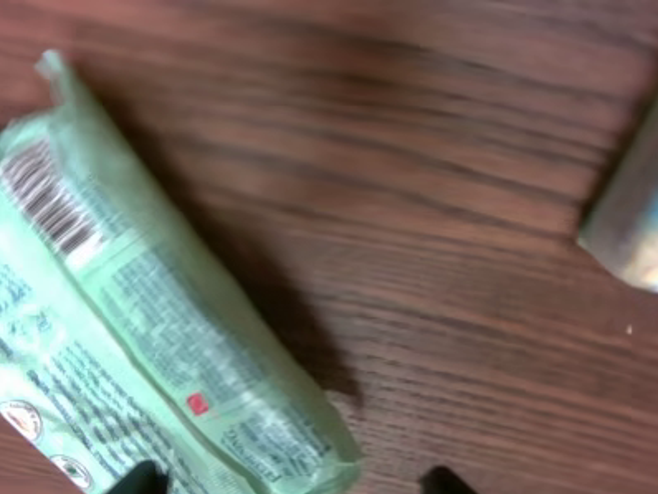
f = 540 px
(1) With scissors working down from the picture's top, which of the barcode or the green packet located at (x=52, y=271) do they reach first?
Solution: the barcode
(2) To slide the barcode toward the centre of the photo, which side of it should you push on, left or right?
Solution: left
